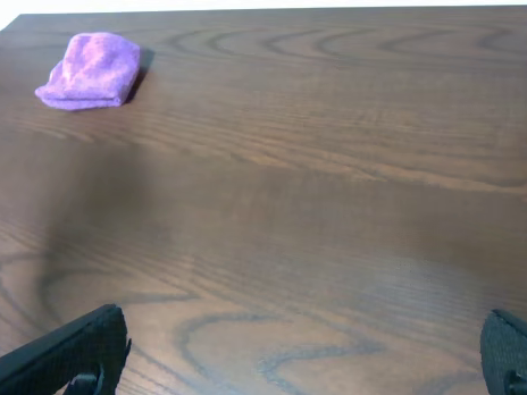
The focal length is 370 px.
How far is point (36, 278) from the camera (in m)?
0.448
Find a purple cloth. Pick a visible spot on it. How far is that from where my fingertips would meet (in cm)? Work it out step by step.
Where the fingertips would meet: at (299, 337), depth ≈ 9.5 cm
Purple cloth: at (97, 68), depth ≈ 59.7 cm
Forward = object depth - fingertip depth = 59.7 - 9.5 = 50.2 cm
Right of the fingertips ≈ -33.1 cm
Down from the fingertips ≈ -25.4 cm
Distance = √(forward² + right² + down²) = √(50.2² + (-33.1)² + (-25.4)²) = 65.3 cm
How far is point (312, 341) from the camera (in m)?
0.343
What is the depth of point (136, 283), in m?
0.415
